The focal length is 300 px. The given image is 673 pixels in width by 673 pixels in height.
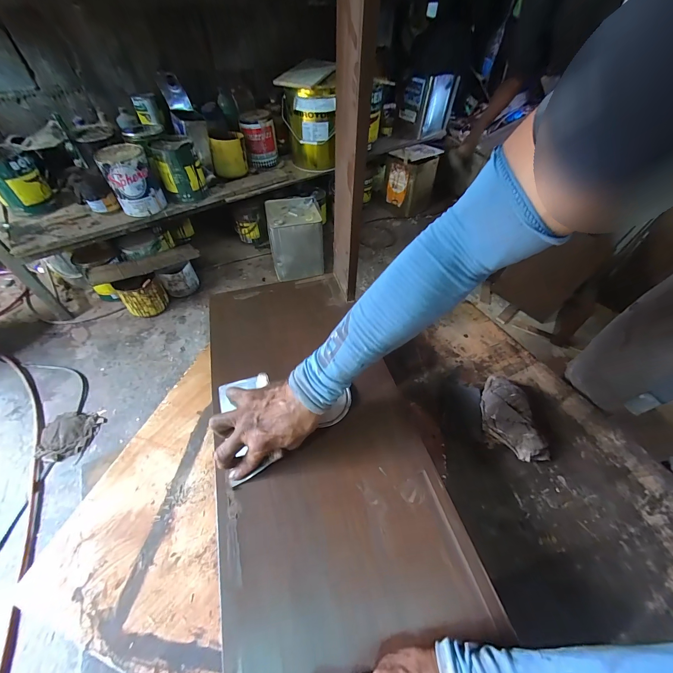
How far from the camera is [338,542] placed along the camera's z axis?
1.231 ft

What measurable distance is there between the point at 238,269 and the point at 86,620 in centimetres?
140.7

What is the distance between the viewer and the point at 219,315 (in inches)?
23.71

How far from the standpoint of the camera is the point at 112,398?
3.518ft

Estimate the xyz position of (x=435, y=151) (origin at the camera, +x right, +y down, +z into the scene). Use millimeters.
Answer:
(632, -1181, 1887)

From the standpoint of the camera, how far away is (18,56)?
113.7 cm

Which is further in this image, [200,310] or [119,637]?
[200,310]

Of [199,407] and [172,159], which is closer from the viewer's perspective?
[199,407]

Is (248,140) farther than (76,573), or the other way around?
(248,140)

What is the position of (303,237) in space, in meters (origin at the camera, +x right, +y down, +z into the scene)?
(-0.147, -0.448, 1.332)

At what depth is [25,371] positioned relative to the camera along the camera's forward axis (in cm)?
115.9

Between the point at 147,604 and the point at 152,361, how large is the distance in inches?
37.22

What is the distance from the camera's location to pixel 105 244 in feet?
4.25

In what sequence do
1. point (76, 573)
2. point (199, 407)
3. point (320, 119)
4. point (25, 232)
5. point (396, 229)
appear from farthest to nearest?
point (396, 229), point (320, 119), point (25, 232), point (199, 407), point (76, 573)

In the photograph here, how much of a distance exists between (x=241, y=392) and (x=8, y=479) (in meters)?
1.04

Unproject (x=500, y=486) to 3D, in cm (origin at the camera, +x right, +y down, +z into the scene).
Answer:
(28.2, 25.9, 51.0)

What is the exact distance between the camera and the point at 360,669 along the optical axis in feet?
0.99

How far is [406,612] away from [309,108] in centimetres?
167.0

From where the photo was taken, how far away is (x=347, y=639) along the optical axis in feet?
1.05

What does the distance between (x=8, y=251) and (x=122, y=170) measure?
494mm

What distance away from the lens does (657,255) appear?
43.18 inches

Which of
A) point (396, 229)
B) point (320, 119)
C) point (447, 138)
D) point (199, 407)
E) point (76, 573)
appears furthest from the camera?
point (447, 138)

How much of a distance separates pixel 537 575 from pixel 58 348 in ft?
5.39
